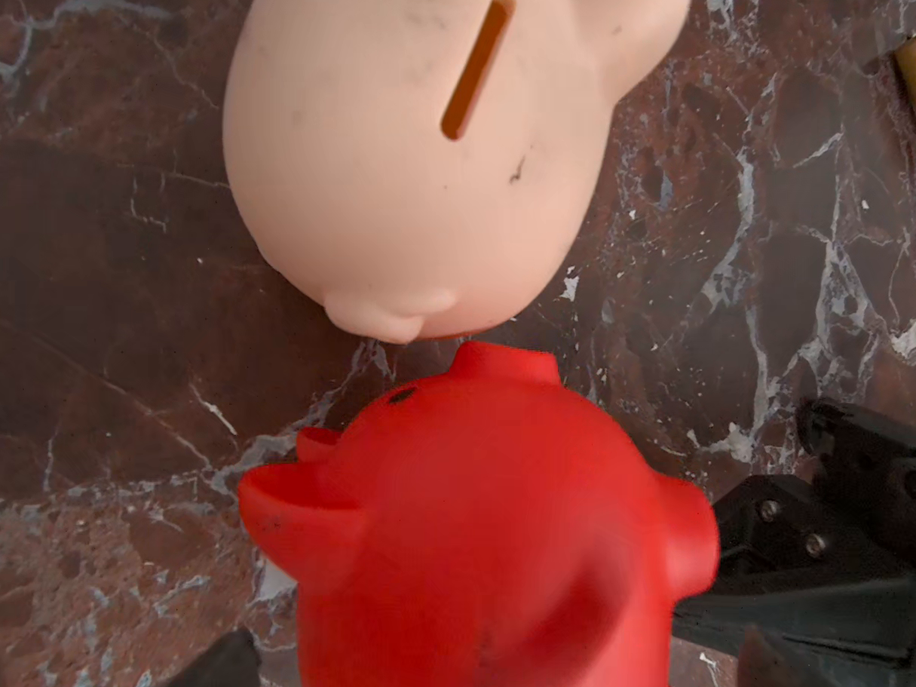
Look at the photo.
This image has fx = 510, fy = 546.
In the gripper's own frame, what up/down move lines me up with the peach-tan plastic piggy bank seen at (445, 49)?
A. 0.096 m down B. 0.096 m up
B.
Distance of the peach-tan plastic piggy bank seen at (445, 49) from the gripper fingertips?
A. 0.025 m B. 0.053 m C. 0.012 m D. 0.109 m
D.
